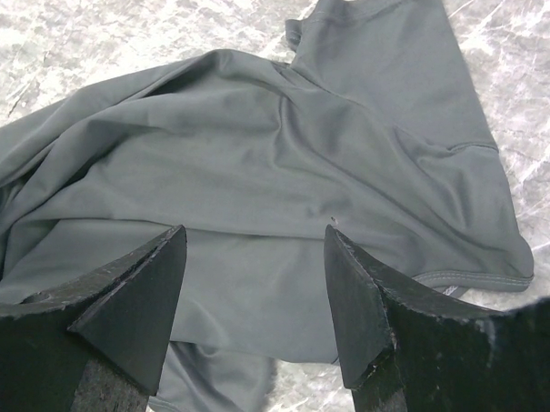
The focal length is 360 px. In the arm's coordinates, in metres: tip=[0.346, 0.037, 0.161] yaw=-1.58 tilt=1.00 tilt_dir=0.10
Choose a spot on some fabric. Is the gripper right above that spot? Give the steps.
Fabric: at (363, 136)
Where the gripper would land: (293, 235)
Error right in the picture ≈ 0.058 m
Error up in the picture ≈ 0.081 m
Picture right, in the arm's axes = (cos(yaw), sin(yaw)) = (cos(-1.58), sin(-1.58)) = (-0.009, -1.000)
Picture up, in the arm's axes = (-sin(yaw), cos(yaw)) = (1.000, -0.009)
Move = error right × picture right + error up × picture up = 0.058 × (-0.009, -1.000) + 0.081 × (1.000, -0.009) = (0.080, -0.059) m
Target = tip + move = (0.346, 0.037) + (0.080, -0.059) = (0.426, -0.022) m
Length of the move = √(0.080² + (-0.059)²) = 0.099 m
Lined up (within 0.02 m)? 0.099 ≥ 0.02, so no
